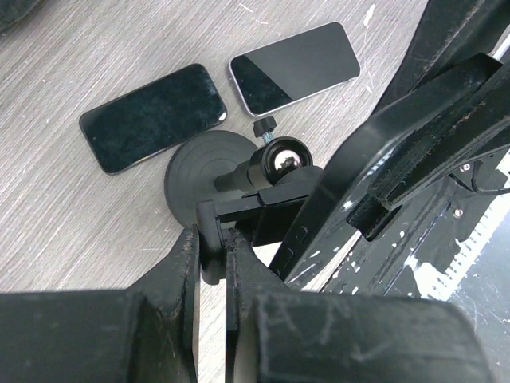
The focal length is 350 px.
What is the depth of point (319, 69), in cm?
39.1
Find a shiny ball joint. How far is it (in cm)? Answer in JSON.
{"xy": [281, 162], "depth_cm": 16.9}
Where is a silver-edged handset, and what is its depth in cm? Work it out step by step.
Position in the image: (296, 67)
Opposite edges: (282, 40), (306, 97)
Size in pixels = sqrt((306 - 282)^2 + (97 - 40)^2) = 62 px
Actual size: about 6.9 cm
Depth = focal length * actual size / size in pixels = 350 * 6.9 / 62 = 39.0 cm
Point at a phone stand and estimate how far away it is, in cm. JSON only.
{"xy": [253, 169], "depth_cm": 18.3}
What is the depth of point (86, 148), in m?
0.362
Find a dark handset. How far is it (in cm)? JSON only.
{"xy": [153, 119], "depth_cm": 36.4}
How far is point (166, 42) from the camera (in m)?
0.378
